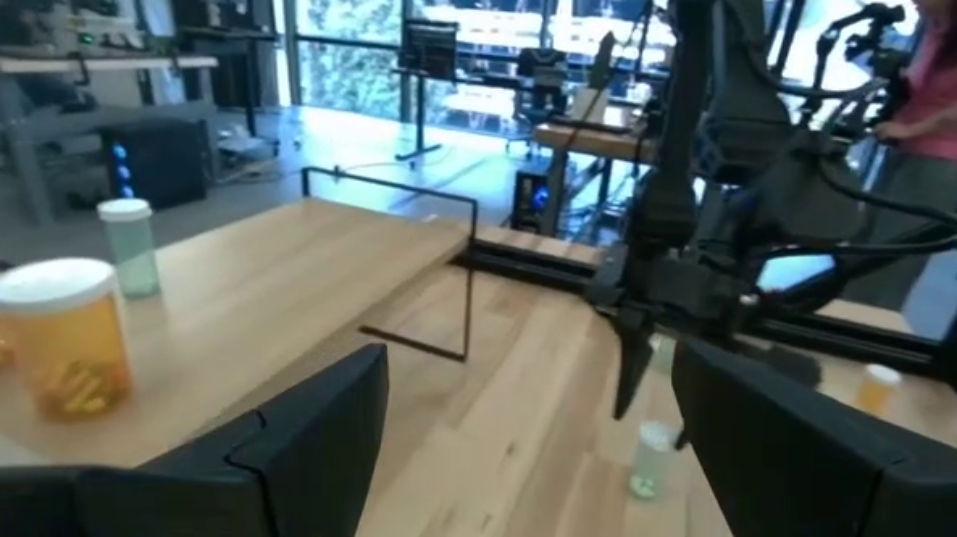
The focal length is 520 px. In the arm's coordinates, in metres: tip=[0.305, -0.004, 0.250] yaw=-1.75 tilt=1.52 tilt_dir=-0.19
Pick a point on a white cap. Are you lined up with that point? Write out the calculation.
White cap: pixel (52, 286)
Going straight down, the gripper lands: below the picture
Gap right in the picture ≈ -0.190 m
Gap up in the picture ≈ 0.109 m
Picture right, in the arm's axes = (cos(yaw), sin(yaw)) = (cos(-1.75), sin(-1.75)) = (-0.178, -0.984)
Picture up, in the arm's axes = (-sin(yaw), cos(yaw)) = (0.984, -0.178)
Move = gap right × picture right + gap up × picture up = -0.190 × (-0.178, -0.984) + 0.109 × (0.984, -0.178) = (0.141, 0.168) m
Target = tip + move = (0.305, -0.004) + (0.141, 0.168) = (0.446, 0.164) m
Length of the move = √(0.141² + 0.168²) = 0.219 m
Lined up (within 0.02 m)? 0.219 ≥ 0.02, so no
